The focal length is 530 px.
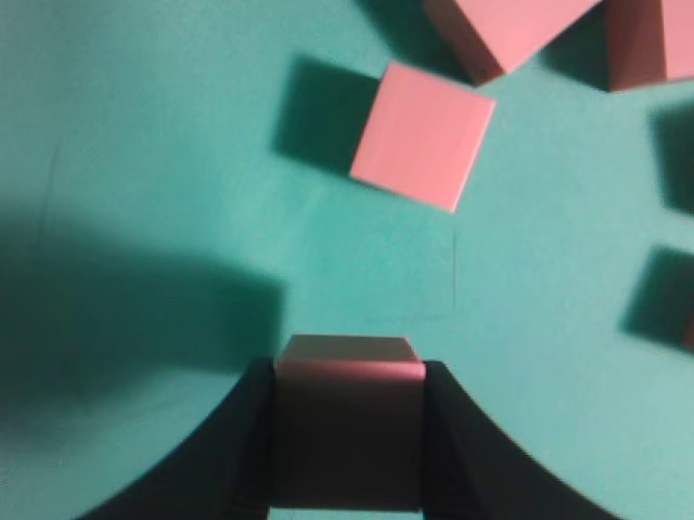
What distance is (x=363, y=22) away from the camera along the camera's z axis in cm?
16.3

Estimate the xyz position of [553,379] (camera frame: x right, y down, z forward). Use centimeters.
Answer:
(6.8, 4.7, 17.9)

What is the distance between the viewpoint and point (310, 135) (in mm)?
167

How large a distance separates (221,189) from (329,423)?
94 mm

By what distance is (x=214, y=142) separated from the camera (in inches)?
6.61

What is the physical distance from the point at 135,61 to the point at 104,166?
1.34 inches

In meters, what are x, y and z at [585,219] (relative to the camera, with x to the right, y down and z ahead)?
(0.076, -0.007, 0.172)

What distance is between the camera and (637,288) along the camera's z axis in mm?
175

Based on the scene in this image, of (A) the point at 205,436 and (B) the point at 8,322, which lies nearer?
(A) the point at 205,436

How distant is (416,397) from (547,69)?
0.117m

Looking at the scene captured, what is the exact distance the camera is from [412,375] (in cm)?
10.1

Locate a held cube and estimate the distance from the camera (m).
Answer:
(347,434), 0.100 m

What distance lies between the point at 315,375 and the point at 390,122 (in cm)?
6.8

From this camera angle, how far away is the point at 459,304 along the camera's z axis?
0.175m

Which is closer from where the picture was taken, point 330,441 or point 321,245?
point 330,441

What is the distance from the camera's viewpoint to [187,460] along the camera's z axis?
0.255ft

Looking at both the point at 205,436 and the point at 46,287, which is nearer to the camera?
the point at 205,436

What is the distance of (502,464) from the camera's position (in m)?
0.078
